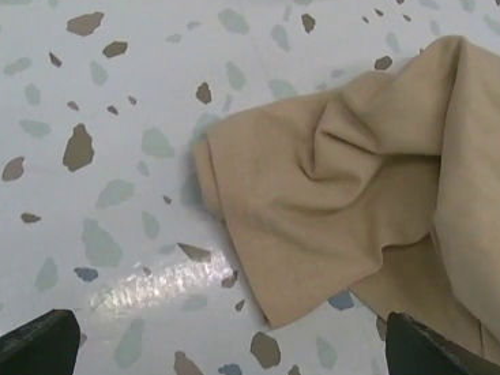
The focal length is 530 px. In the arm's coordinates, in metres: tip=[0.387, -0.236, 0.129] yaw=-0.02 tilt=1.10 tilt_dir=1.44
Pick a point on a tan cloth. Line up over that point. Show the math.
Tan cloth: at (478, 191)
Where the gripper would land: (185, 342)
Gap right in the image ≈ 0.125 m
Gap up in the image ≈ 0.067 m
Image right, in the arm's axes = (cos(yaw), sin(yaw)) = (cos(-0.02), sin(-0.02)) = (1.000, -0.020)
Image up, in the arm's axes = (-sin(yaw), cos(yaw)) = (0.020, 1.000)
Move = gap right * image right + gap up * image up = 0.125 * (1.000, -0.020) + 0.067 * (0.020, 1.000) = (0.126, 0.065) m
New position = tip + move = (0.387, -0.236) + (0.126, 0.065) = (0.513, -0.171) m
Length of the move = sqrt(0.126^2 + 0.065^2) = 0.142 m
Lined up to begin with (within 0.02 m)? 0.142 >= 0.02, so no
